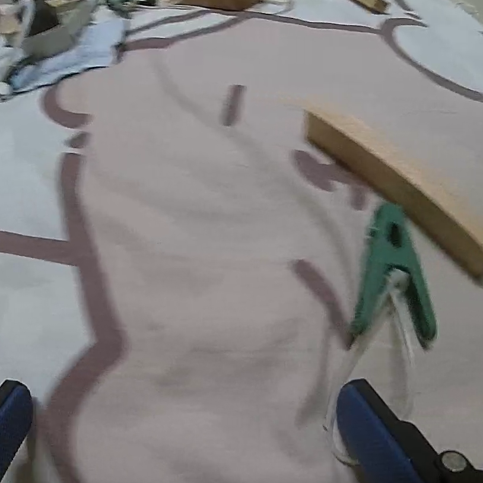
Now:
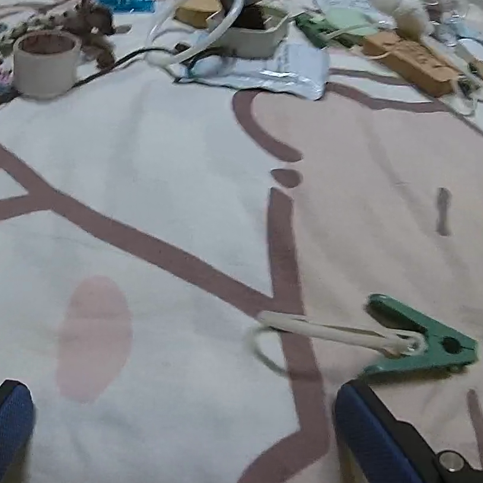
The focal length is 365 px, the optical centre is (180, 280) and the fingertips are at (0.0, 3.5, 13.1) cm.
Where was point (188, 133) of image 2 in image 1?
[3, 138]
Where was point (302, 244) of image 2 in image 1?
[89, 188]
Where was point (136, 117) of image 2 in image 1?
out of view
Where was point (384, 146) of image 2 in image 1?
[172, 74]
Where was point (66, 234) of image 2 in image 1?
out of view
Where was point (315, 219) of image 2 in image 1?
[101, 162]
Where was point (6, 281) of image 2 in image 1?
out of view
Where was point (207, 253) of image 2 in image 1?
[16, 224]
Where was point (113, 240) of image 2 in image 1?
out of view
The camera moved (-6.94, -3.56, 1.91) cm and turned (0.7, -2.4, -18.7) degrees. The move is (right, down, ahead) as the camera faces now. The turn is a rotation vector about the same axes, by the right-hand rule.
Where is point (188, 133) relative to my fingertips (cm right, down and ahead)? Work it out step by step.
Same point in image 1: (3, 138)
Lens distortion: too large to triangulate
Estimated depth ≈ 17.5 cm
Right of the camera ≈ 0.4 cm
Down from the camera ≈ -7.5 cm
From the fingertips = (right, down, depth) - fingertips = (0.4, -7.5, 17.5) - (0.0, 3.5, 13.1) = (0.4, -11.0, 4.4) cm
Between the fingers? no
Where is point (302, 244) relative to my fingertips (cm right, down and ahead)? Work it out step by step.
Same point in image 1: (89, 188)
Lens distortion: small
Without the rotation = (89, 188) rotated by (-0.7, 2.4, 18.7) degrees = (138, 172)
Disparity in x = 138 - 302 = -164 px
Pixels from centre = 138 - 180 = -42 px
Depth = (focal length · move right - pixels from centre · move ahead) / disparity = (365 · (-6.94) - (-42) · 1.91) / (-164) = (-2533.1 - (-80.22)) / (-164) = -2452.88 / (-164) = 15.0 cm
Right of the camera ≈ 5.2 cm
Down from the camera ≈ -1.5 cm
From the fingertips = (right, down, depth) - fingertips = (5.2, -1.5, 15.0) - (0.0, 3.5, 13.1) = (5.2, -5.0, 1.9) cm
Between the fingers? no
